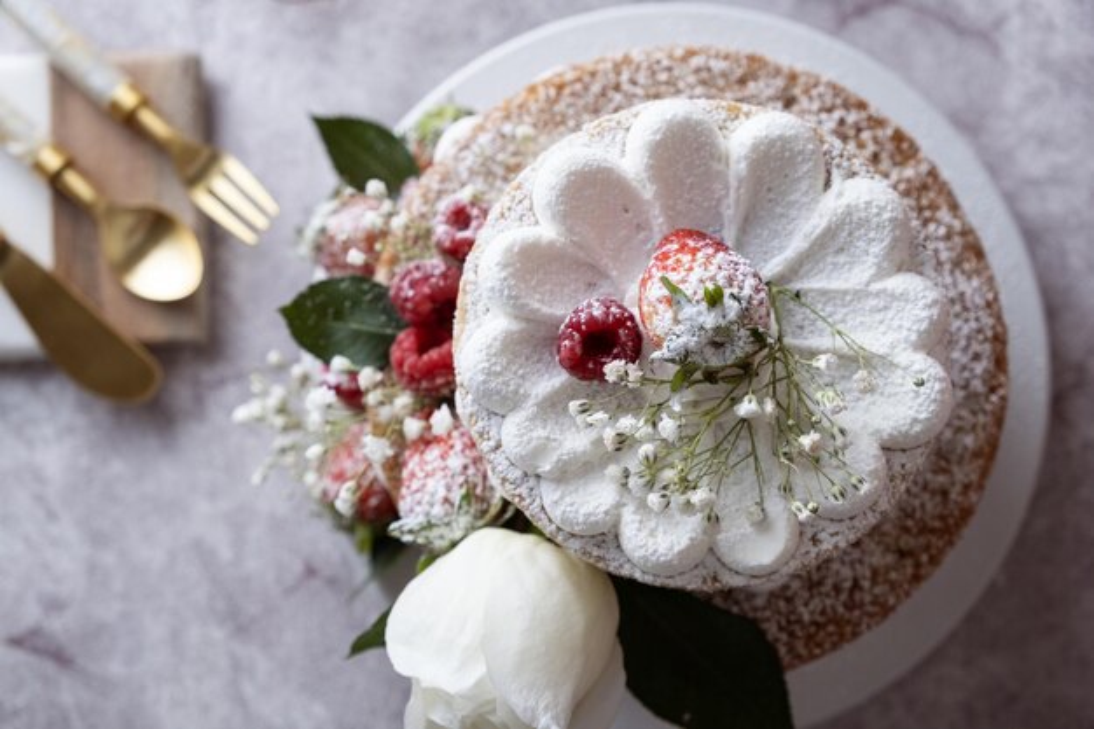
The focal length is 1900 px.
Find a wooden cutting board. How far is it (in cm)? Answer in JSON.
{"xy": [131, 186], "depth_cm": 75.6}
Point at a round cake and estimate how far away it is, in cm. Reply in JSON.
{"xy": [850, 275], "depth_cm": 55.8}
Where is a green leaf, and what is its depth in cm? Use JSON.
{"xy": [345, 320], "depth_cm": 64.4}
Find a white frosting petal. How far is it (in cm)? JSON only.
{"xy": [867, 317], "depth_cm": 55.6}
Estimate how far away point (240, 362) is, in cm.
76.3
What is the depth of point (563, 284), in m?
0.558
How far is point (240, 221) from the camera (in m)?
0.750
